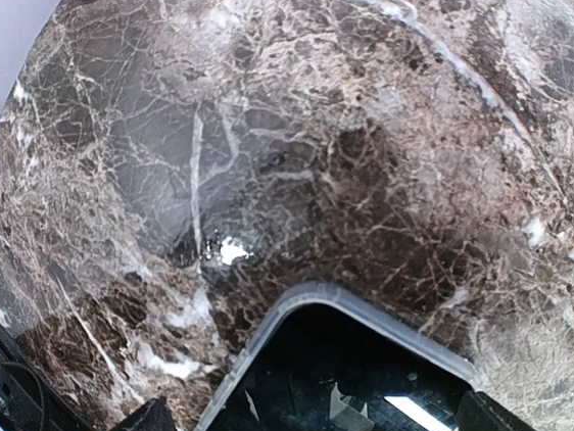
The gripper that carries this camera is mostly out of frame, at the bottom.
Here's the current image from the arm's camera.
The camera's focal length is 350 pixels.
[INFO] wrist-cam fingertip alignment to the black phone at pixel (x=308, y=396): 0.1 inches to the left / 0.1 inches up
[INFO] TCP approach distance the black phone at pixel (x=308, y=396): 0.3 inches
